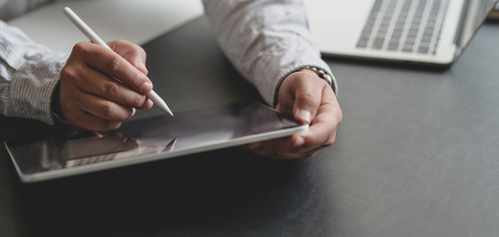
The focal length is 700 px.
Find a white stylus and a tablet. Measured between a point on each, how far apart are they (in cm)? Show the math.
White stylus: pixel (106, 45), depth ≈ 67.4 cm
Tablet: pixel (149, 140), depth ≈ 61.1 cm
Difference in the image plane ≈ 10.3 cm
Depth difference = 67.4 - 61.1 = 6.3 cm
Straight-line distance = √(difference in the image plane² + depth difference²) = √(10.3² + 6.3²) = 12.1 cm
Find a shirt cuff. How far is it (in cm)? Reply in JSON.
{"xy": [35, 90], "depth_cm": 73.3}
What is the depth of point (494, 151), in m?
0.666
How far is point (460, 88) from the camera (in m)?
0.773
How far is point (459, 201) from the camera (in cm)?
60.7
